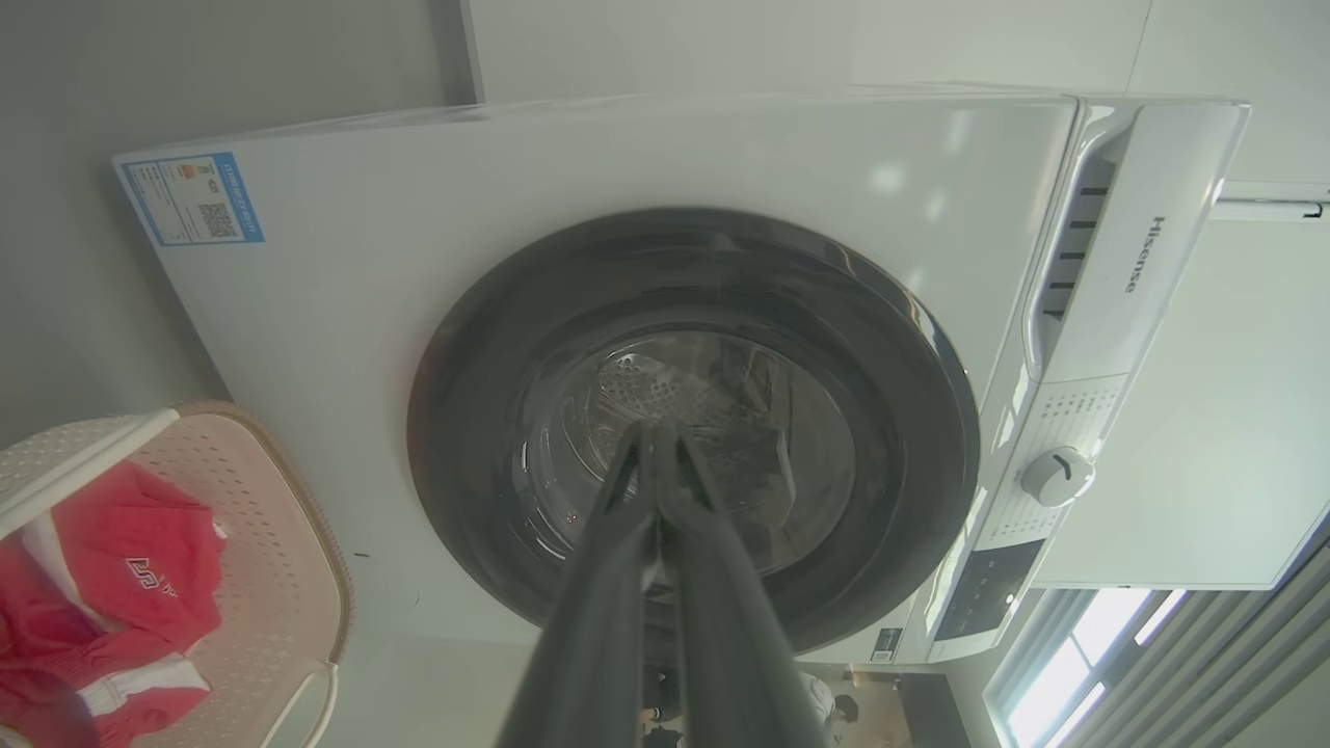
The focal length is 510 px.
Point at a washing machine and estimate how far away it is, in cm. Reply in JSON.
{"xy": [847, 273], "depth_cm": 33.4}
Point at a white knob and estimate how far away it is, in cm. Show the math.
Position in the image: (1060, 474)
Edges: (1035, 499), (1079, 455)
Span in pixels = sqrt((1079 - 1035)^2 + (499 - 455)^2) = 62 px
Physical span: about 5.7 cm
Depth = focal length * physical span / span in pixels = 510 * 5.7 / 62 = 46.9 cm
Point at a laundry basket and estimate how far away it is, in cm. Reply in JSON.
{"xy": [270, 652], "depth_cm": 47.3}
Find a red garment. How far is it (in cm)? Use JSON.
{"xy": [108, 567], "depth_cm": 34.7}
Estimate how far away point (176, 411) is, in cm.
32.4
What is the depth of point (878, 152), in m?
0.316
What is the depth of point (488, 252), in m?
0.377
